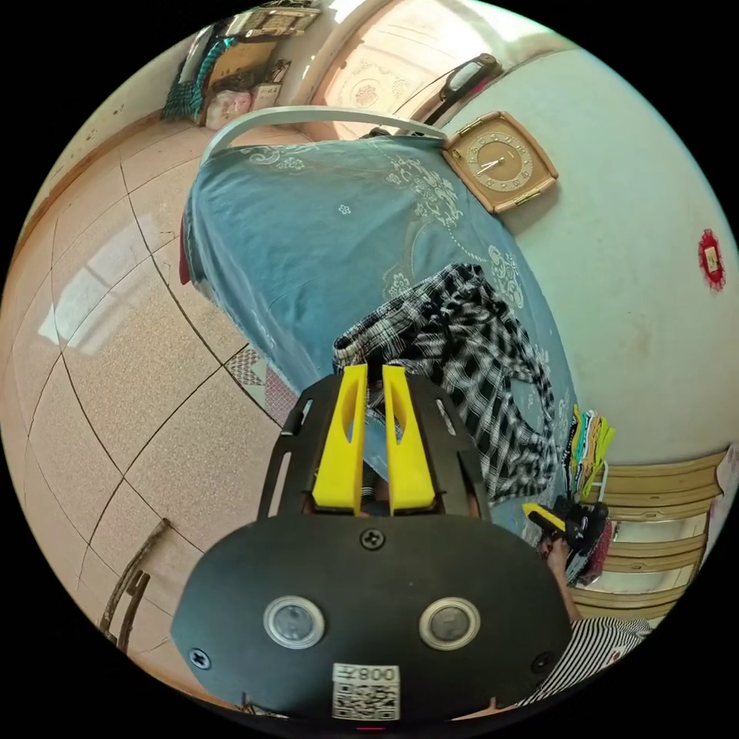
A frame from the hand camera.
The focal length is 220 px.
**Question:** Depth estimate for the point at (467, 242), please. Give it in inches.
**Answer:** 25.1

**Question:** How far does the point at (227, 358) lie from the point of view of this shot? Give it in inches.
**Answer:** 33.7

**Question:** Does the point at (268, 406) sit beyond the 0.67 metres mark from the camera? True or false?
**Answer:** True.

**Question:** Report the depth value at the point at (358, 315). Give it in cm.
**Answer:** 38.9

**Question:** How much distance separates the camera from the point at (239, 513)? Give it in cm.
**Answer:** 77.1

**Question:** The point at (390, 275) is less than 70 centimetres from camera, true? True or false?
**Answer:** True.

